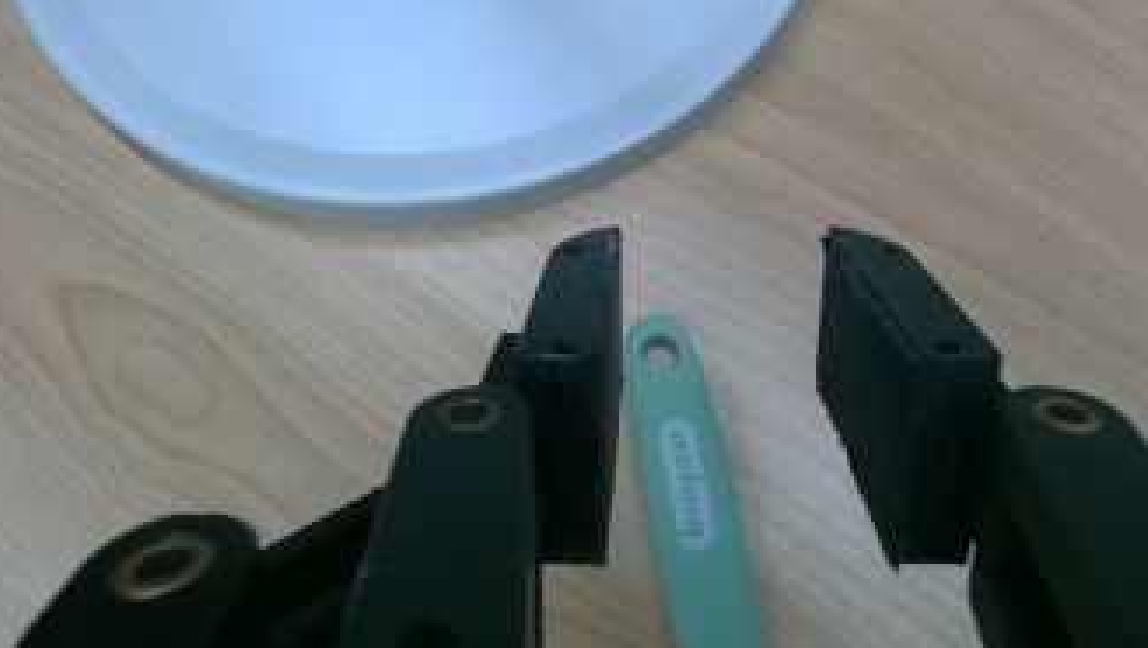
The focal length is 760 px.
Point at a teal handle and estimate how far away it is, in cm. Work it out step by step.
Position in the image: (694, 527)
Edge pixels: (646, 499), (728, 483)
Apparent size = sqrt((728 - 646)^2 + (499 - 483)^2) = 84 px
Actual size ≈ 1.6 cm
Depth = focal length * actual size / apparent size = 760 * 1.6 / 84 = 14.5 cm
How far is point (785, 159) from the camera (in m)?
0.18
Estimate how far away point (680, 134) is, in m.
0.18
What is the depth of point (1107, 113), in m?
0.19
